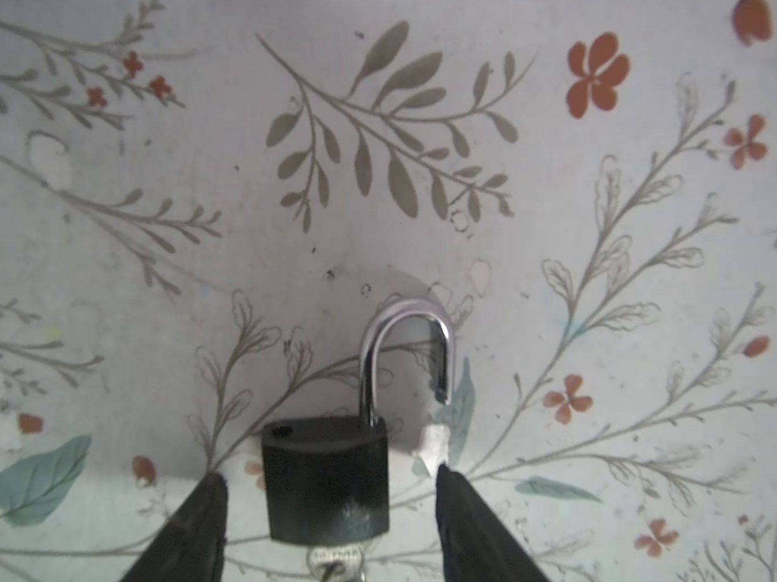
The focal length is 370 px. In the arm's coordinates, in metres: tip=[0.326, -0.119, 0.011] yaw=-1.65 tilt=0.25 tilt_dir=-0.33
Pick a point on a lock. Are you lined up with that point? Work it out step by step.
Lock: pixel (325, 457)
Where the gripper would land: (333, 496)
Gap right in the image ~ -0.002 m
Gap up in the image ~ 0.012 m
Image right, in the arm's axes = (cos(yaw), sin(yaw)) = (cos(-1.65), sin(-1.65)) = (-0.079, -0.997)
Image up, in the arm's axes = (-sin(yaw), cos(yaw)) = (0.997, -0.079)
Move = gap right * image right + gap up * image up = -0.002 * (-0.079, -0.997) + 0.012 * (0.997, -0.079) = (0.012, 0.001) m
New position = tip + move = (0.326, -0.119) + (0.012, 0.001) = (0.338, -0.118) m
Length of the move = sqrt(0.012**2 + 0.001**2) = 0.012 m
Lined up (within 0.02 m)? 0.012 < 0.02, so yes
